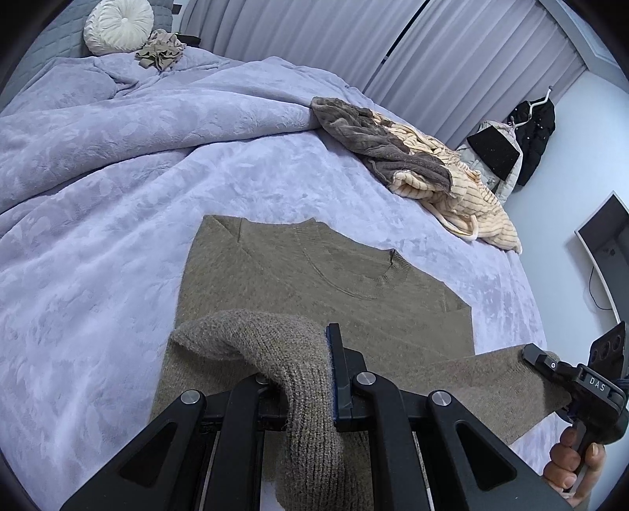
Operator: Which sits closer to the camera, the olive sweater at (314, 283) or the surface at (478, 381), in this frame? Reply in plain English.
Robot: The surface at (478, 381), I think.
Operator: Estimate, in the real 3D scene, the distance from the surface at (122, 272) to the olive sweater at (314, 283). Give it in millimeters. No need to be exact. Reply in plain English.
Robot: It's about 220mm.
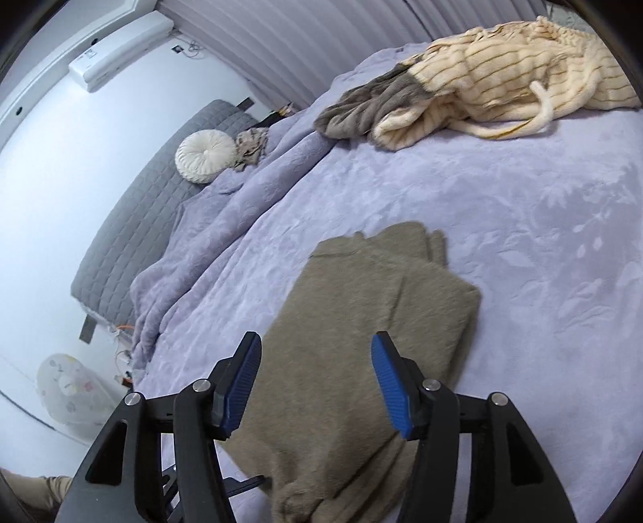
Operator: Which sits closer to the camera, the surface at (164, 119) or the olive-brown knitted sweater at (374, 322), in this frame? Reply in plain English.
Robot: The olive-brown knitted sweater at (374, 322), I think.
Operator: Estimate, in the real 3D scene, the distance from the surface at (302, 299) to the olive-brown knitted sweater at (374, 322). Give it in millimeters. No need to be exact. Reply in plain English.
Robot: It's about 94mm.
